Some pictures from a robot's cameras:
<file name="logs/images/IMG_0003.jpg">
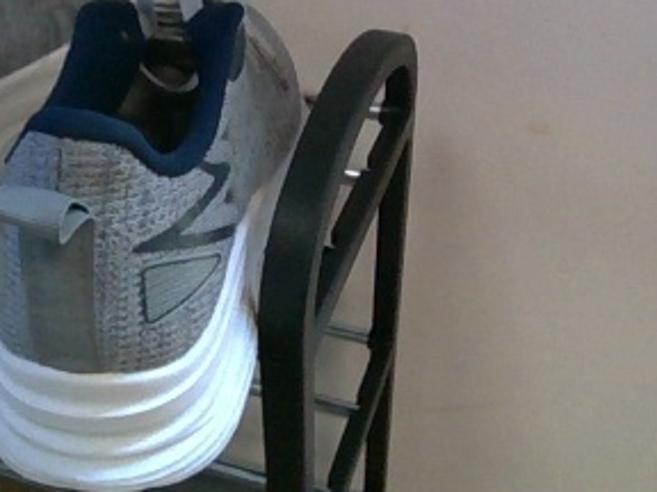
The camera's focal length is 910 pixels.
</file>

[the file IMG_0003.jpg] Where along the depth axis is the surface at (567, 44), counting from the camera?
About 482 millimetres
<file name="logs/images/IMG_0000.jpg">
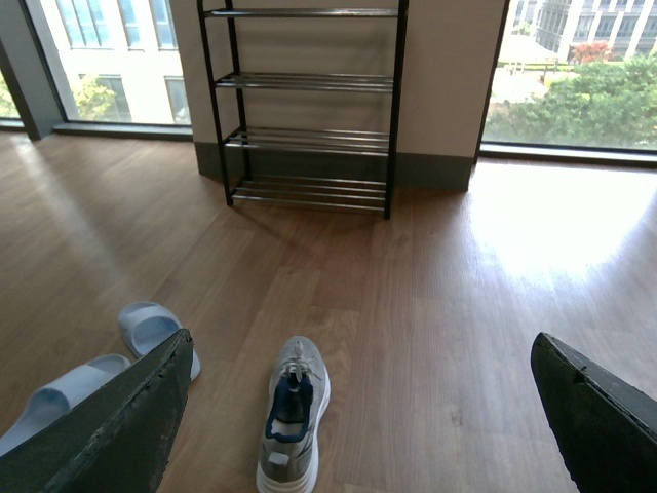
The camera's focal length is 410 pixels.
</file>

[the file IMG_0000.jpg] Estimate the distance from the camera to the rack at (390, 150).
About 1194 millimetres
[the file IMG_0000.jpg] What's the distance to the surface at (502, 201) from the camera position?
About 1313 millimetres
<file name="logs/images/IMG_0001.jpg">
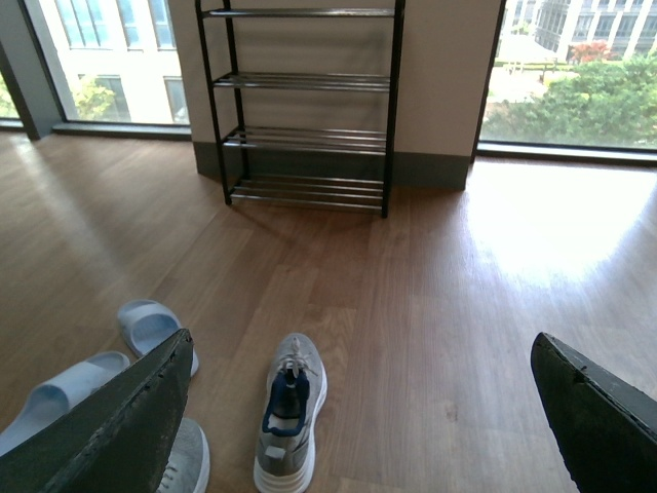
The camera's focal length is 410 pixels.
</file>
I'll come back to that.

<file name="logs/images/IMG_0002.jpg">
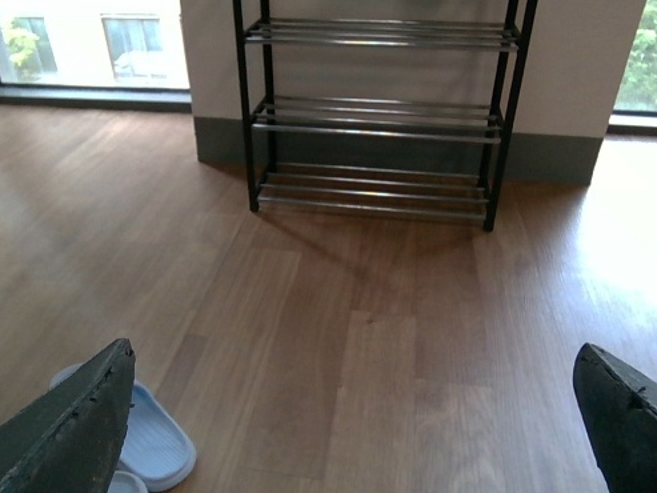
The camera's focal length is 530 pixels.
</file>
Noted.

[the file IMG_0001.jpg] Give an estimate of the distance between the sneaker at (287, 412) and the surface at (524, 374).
About 447 millimetres
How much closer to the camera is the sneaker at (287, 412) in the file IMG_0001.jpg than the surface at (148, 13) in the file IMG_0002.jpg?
1038 millimetres
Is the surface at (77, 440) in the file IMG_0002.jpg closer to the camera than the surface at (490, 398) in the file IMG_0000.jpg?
Yes
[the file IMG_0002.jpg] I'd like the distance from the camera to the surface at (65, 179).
About 1242 millimetres
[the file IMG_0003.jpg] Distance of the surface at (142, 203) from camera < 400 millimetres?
Yes
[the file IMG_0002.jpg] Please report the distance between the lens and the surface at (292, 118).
About 1248 millimetres
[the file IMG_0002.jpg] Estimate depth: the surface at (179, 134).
About 1468 millimetres
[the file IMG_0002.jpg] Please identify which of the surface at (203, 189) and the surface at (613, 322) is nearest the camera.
The surface at (613, 322)
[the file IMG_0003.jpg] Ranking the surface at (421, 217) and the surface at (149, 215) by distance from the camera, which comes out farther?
The surface at (421, 217)
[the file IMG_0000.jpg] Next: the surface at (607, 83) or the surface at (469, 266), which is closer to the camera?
The surface at (469, 266)
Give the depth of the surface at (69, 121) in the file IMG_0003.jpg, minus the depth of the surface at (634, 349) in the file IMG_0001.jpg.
-530 millimetres
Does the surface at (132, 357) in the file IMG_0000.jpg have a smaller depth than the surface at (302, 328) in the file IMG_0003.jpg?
No
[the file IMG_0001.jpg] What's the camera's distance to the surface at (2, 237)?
About 1124 millimetres
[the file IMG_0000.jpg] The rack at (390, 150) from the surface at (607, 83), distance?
About 977 millimetres
